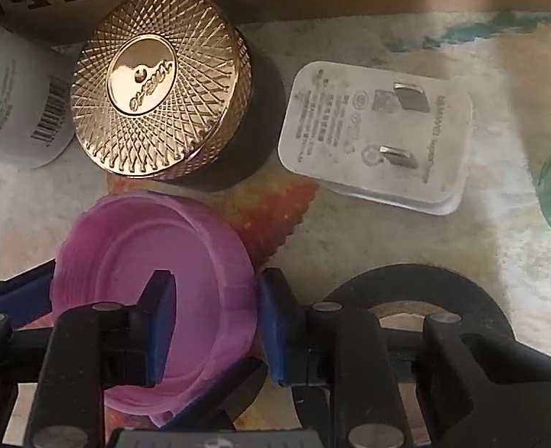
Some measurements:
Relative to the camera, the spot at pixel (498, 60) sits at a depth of 15 centimeters.
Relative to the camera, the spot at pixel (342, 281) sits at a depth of 16 centimeters.
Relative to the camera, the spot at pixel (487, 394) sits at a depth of 7 centimeters.
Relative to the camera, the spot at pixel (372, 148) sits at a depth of 11 centimeters.
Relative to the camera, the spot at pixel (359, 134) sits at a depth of 11 centimeters.
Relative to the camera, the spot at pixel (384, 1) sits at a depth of 15 centimeters.
